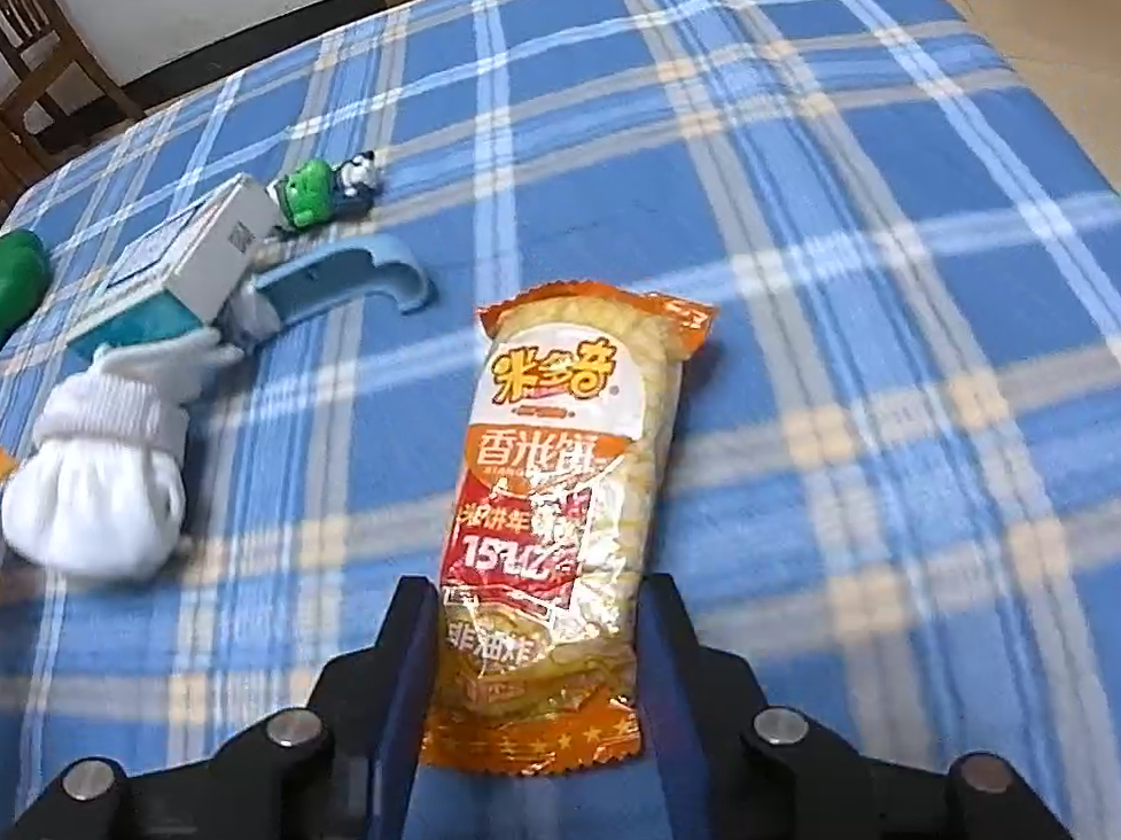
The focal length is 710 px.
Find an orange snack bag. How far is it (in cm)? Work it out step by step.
Pixel: (570, 420)
Endpoints: (454, 513), (645, 545)
Size in pixels = sqrt((645 - 454)^2 + (545 - 513)^2) = 194 px
Real size: about 3.5 cm
Distance from the camera = focal length * real size / size in pixels = 710 * 3.5 / 194 = 12.8 cm
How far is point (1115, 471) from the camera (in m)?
0.109
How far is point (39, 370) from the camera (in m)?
0.252
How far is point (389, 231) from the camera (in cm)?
21.7
